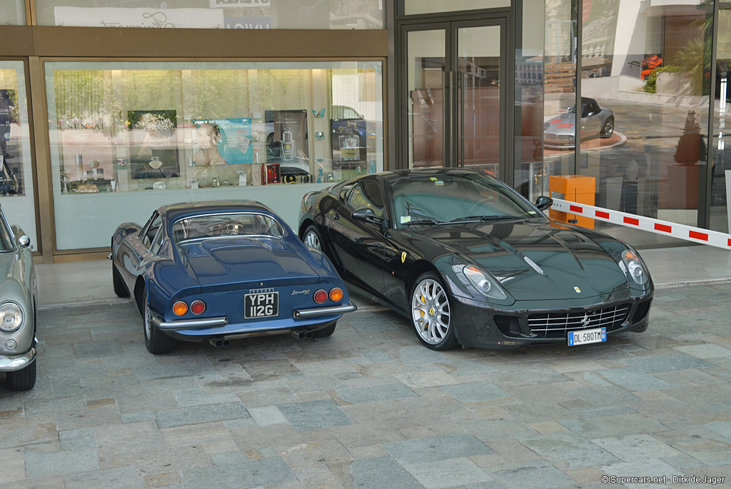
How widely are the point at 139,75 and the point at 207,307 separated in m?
6.83

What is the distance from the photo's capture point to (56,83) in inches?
456

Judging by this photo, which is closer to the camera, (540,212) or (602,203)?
(540,212)

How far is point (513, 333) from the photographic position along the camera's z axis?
636 cm

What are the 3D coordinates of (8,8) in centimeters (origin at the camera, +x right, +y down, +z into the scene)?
(-500, -329, 1120)

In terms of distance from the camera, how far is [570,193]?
10055 mm

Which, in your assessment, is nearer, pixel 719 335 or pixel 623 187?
pixel 719 335

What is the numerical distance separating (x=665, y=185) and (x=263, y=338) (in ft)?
25.4

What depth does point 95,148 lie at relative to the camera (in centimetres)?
1194

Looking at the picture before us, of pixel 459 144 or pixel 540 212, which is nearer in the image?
pixel 540 212

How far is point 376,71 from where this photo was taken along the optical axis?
13.2m

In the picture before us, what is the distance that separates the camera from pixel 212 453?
4.73 m

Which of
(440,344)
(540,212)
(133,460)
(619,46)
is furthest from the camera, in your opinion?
(619,46)

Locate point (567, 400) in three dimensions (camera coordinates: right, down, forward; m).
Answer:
(1.41, 1.09, 5.59)

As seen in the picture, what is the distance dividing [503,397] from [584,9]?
8471 mm

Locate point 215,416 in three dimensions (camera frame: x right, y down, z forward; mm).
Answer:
(-1008, 1154, 5371)

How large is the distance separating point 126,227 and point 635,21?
8134 millimetres

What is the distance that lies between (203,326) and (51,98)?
22.6 feet

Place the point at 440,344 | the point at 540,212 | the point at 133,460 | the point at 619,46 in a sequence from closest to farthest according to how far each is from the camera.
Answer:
the point at 133,460
the point at 440,344
the point at 540,212
the point at 619,46

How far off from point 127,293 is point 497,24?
7.31 metres

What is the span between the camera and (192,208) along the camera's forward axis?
7.48 metres

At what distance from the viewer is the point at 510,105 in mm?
12773

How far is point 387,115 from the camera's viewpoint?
43.8 feet
